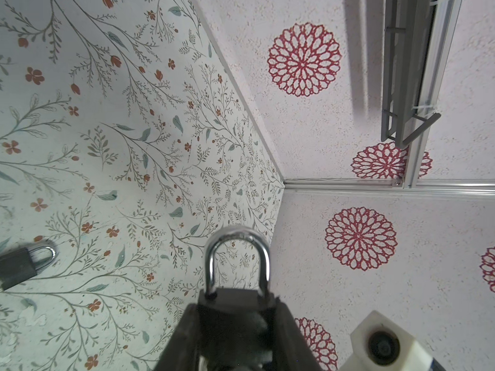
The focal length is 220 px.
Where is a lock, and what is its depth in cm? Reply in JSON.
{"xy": [235, 311], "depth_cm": 8.5}
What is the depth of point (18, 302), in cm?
23.8
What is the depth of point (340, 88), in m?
0.542
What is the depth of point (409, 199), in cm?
70.2
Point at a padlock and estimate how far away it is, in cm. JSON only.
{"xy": [14, 266], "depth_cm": 22.5}
